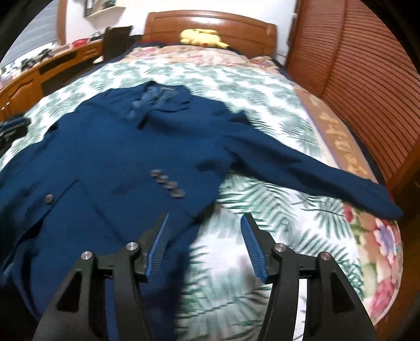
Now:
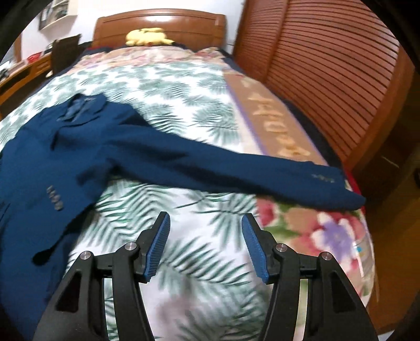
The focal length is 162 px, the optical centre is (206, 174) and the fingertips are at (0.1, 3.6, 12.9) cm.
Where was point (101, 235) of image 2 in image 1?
[232, 226]
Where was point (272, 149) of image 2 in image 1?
[344, 165]
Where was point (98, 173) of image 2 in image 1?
[223, 165]
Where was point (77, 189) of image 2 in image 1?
[199, 178]
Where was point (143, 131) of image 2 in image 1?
[258, 133]
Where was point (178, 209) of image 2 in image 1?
[293, 205]
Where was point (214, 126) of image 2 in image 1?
[299, 138]
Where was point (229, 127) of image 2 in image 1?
[311, 141]
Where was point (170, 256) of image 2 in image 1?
[293, 243]
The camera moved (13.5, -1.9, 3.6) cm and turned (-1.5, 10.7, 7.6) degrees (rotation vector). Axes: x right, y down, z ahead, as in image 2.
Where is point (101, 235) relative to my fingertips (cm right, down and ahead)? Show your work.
In image 1: (232, 226)
Lens distortion: too large to triangulate
Depth ~ 16.0 cm
Right of the camera ~ -13.0 cm
Down from the camera ~ 7.6 cm
From the fingertips = (right, down, depth) - fingertips = (-13.0, 7.6, 16.0) - (0.1, 3.6, 12.9) = (-13.1, 4.0, 3.1) cm
If I closed now, would that point be between the fingertips? no
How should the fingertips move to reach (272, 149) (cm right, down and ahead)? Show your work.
In image 1: (344, 165)
Lens distortion: too large to triangulate
Depth ~ 29.8 cm
Right of the camera ~ 13.2 cm
Down from the camera ~ -4.9 cm
From the fingertips = (right, down, depth) - fingertips = (13.2, -4.9, 29.8) - (0.1, 3.6, 12.9) = (13.1, -8.5, 16.9) cm
If I closed now, would that point be between the fingertips? no
